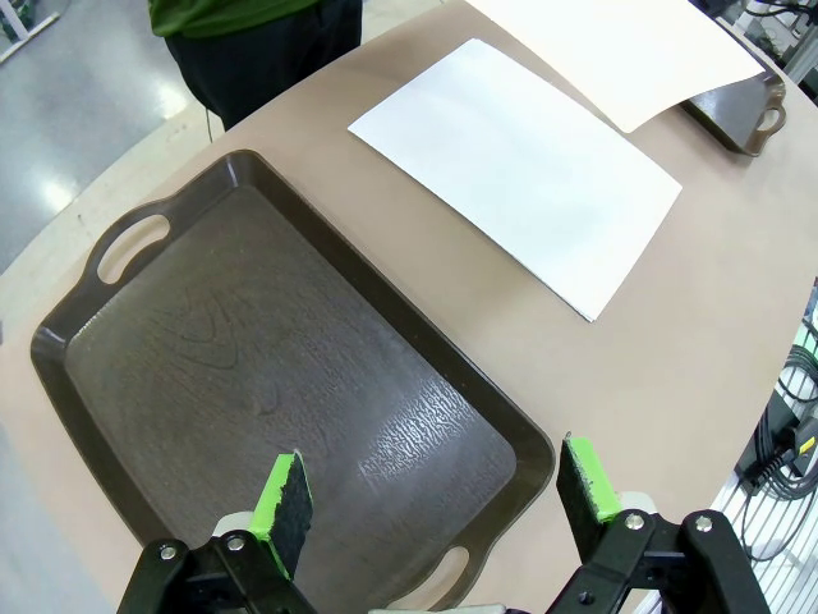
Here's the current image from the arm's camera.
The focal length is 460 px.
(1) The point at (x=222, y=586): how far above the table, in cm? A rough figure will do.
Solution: approximately 26 cm
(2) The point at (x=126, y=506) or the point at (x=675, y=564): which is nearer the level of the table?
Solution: the point at (x=126, y=506)
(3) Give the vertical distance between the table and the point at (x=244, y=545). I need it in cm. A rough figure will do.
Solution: approximately 26 cm
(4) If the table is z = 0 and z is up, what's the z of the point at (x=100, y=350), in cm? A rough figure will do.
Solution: approximately 0 cm
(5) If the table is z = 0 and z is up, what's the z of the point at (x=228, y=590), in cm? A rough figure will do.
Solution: approximately 26 cm
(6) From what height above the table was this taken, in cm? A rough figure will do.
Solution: approximately 36 cm
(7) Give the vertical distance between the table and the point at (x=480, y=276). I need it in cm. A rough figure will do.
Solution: approximately 0 cm
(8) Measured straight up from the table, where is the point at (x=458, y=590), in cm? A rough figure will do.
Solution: approximately 3 cm
